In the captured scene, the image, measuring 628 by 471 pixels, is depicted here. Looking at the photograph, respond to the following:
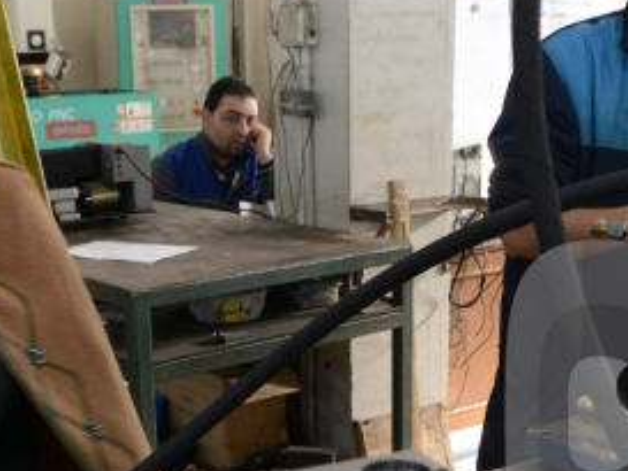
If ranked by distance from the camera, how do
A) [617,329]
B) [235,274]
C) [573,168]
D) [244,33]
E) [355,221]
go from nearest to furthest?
[617,329], [573,168], [235,274], [355,221], [244,33]

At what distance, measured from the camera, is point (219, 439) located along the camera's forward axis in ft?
8.65

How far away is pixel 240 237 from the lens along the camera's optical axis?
2444 millimetres

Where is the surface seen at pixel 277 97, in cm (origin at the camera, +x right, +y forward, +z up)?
(-9, 278, 35)

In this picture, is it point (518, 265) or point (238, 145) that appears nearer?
point (518, 265)

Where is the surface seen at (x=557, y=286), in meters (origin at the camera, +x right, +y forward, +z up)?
(0.11, 0.52, -0.02)

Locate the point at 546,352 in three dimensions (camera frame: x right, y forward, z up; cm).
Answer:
(20, 96, -10)

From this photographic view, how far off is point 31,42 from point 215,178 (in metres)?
0.64

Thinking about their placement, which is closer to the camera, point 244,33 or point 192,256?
point 192,256

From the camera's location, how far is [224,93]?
123 inches

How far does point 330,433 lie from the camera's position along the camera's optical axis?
9.19 ft

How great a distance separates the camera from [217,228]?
2.56 m

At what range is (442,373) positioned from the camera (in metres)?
2.97

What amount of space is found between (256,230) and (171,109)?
4.08ft

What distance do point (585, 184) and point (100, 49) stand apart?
3.35m

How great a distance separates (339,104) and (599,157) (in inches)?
52.8

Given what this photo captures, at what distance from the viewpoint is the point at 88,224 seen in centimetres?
255

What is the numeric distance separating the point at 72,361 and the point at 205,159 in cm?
205

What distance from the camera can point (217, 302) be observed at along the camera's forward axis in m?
2.18

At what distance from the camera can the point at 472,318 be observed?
3520 mm

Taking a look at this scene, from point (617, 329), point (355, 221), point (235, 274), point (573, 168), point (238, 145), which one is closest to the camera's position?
point (617, 329)

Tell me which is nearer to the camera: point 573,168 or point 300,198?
point 573,168

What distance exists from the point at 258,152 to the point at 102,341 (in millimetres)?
2023
